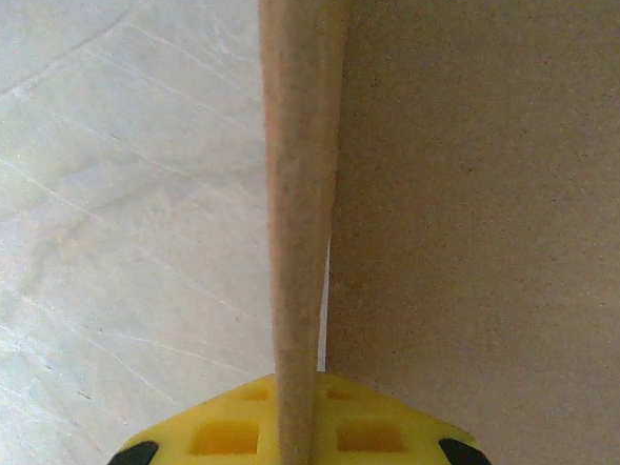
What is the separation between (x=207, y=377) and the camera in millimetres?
129

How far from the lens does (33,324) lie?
13.4cm

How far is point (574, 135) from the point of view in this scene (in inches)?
4.11

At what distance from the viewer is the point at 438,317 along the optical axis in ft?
0.380

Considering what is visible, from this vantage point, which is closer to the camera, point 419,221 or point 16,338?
point 419,221

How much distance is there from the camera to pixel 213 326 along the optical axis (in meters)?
0.126

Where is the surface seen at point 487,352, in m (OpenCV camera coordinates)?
(0.050, 0.034, 0.116)

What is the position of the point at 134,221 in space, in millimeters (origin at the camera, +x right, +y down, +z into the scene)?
(-53, -3, 123)

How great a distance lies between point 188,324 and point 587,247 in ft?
0.372

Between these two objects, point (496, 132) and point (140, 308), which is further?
point (140, 308)

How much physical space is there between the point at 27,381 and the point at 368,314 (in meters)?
0.121

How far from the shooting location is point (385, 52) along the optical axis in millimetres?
106

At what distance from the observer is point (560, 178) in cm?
10.6

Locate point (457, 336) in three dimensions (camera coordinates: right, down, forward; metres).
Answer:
(0.041, 0.029, 0.116)

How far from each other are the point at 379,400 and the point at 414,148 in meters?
0.064

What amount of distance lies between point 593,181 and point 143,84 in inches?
4.81

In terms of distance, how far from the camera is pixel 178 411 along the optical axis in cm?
13.3

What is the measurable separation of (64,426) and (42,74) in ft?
0.386

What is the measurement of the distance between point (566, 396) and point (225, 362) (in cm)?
9.8

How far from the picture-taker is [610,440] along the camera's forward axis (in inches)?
4.57
